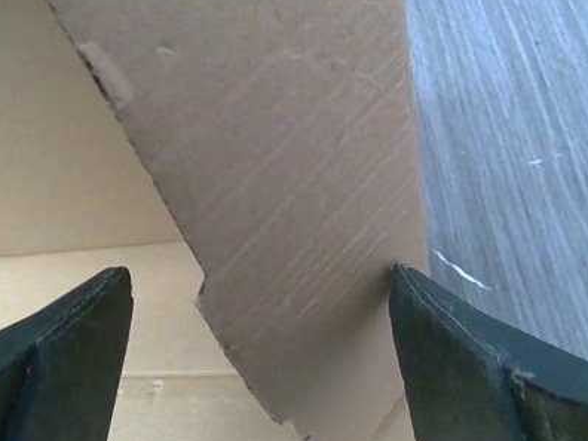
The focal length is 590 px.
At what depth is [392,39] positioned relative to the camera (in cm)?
11.1

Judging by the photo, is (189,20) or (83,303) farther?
(83,303)

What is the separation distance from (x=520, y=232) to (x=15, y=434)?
0.646 ft

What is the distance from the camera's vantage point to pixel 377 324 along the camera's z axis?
0.541ft

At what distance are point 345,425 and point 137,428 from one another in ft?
0.316

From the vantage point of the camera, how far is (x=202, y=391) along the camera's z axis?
23.3cm

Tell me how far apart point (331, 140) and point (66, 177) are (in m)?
0.141

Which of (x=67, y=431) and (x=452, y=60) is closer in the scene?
(x=67, y=431)

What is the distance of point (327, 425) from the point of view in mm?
170

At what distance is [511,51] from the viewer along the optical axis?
10.55 inches

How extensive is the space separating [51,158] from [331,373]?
0.413ft

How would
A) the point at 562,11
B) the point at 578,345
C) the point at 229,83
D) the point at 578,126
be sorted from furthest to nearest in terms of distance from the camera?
the point at 562,11 > the point at 578,126 > the point at 578,345 > the point at 229,83

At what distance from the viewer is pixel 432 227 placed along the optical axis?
239mm

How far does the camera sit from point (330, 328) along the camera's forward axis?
0.474ft

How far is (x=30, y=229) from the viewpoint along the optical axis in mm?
256

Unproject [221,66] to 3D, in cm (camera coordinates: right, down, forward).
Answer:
(-1.1, -2.3, 8.5)

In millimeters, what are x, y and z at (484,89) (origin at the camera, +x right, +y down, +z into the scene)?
(85, -58, 262)

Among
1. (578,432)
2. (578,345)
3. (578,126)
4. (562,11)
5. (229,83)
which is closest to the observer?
(578,432)

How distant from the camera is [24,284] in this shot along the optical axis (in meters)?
0.275

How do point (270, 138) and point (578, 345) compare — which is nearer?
point (270, 138)

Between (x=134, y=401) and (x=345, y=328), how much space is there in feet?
0.416

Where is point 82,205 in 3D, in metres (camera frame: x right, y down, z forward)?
(-0.088, -0.006, 0.237)

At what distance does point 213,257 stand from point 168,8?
4.3cm
